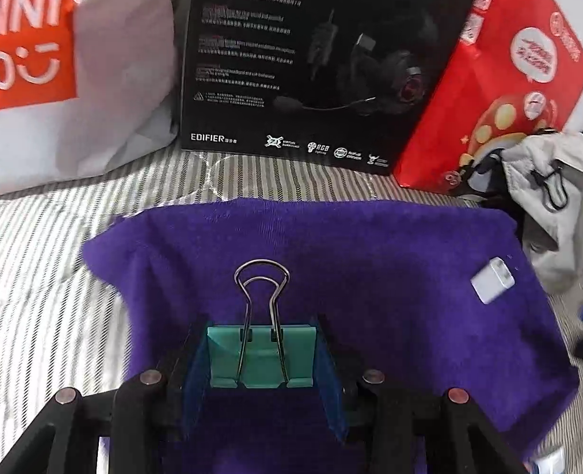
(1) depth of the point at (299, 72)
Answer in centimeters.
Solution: about 19.6 cm
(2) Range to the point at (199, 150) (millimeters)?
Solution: about 239 mm
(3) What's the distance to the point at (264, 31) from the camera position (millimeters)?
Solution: about 166 mm
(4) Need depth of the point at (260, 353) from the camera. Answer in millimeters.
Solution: about 103 mm
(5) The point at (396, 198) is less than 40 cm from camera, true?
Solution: yes
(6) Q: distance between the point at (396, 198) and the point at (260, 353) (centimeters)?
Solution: about 22.3 cm
